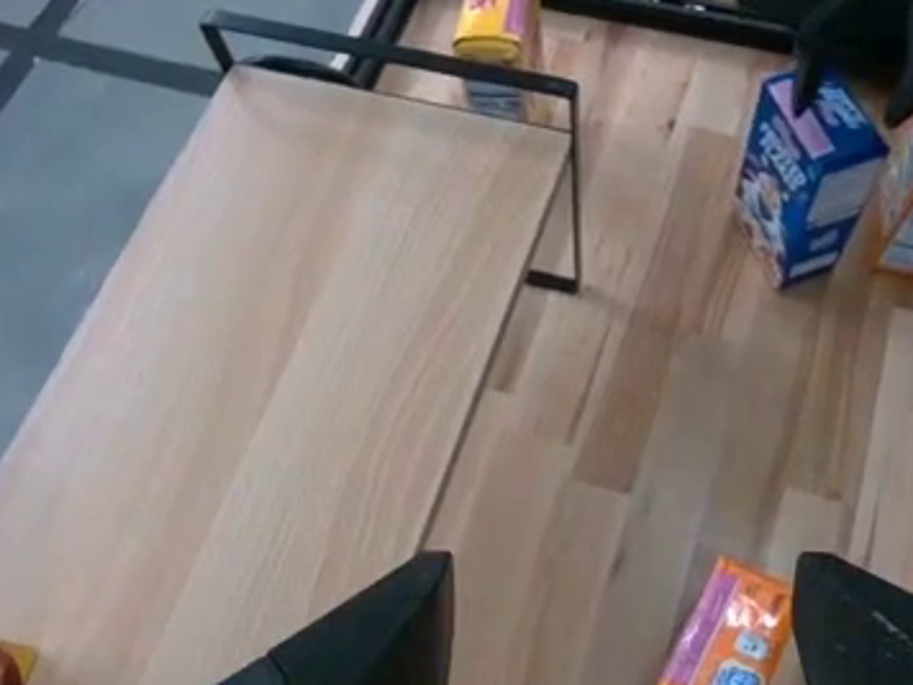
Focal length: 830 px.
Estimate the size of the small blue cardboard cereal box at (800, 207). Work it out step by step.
Real span ~ 12.9 cm
Opposite edges: (779, 286), (835, 78)
Apparent span = sqrt((835 - 779)**2 + (286 - 78)**2) = 215 px
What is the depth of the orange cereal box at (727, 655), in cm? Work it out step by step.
Real span ~ 4.1 cm
Opposite edges: (684, 634), (773, 678)
Apparent span = sqrt((773 - 684)**2 + (678 - 634)**2) = 99 px
Distance = focal length * real span / apparent span = 830 * 4.1 / 99 = 34.4 cm
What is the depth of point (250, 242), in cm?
40.9
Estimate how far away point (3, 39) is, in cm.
186.3
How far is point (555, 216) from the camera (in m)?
0.587
